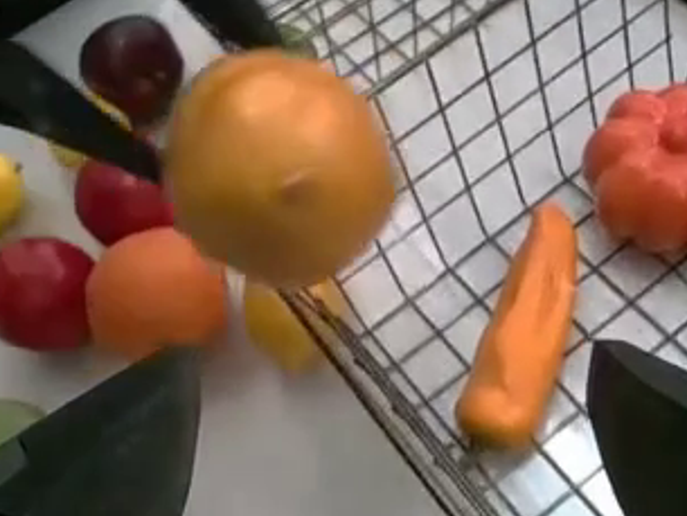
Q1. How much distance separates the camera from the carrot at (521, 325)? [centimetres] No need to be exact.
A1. 34 centimeters

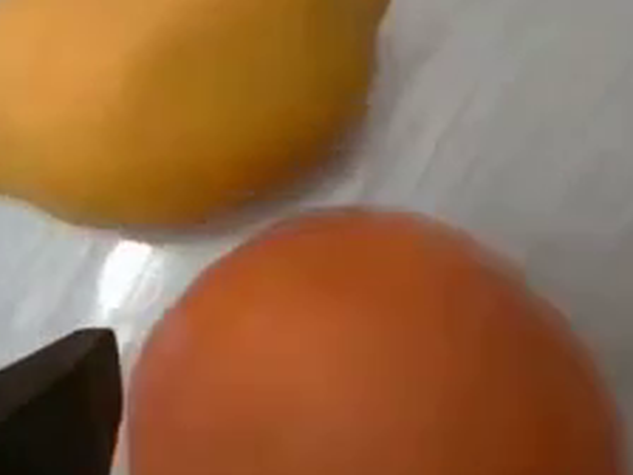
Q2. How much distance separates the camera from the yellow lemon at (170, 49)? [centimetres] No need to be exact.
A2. 14 centimeters

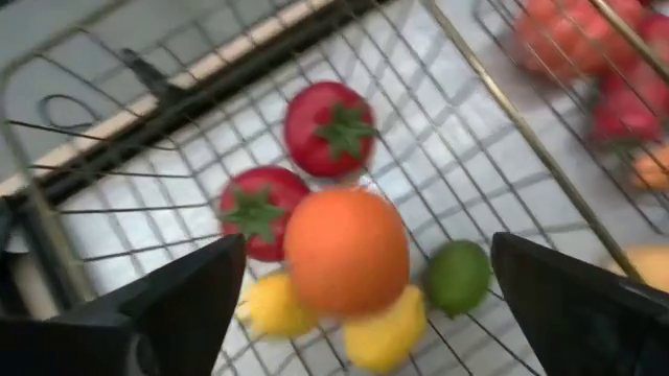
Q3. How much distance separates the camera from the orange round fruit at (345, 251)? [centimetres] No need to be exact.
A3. 18 centimeters

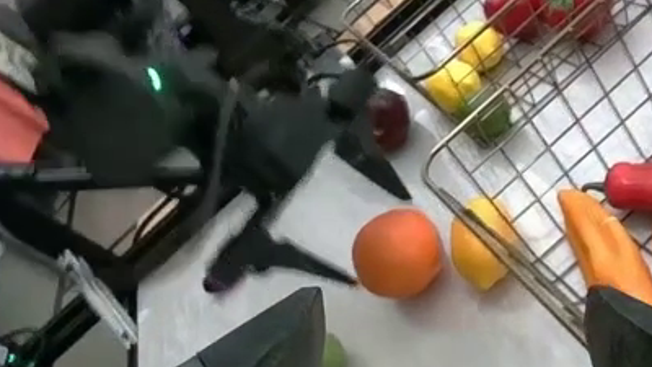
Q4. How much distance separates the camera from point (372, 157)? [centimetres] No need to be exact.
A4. 41 centimeters

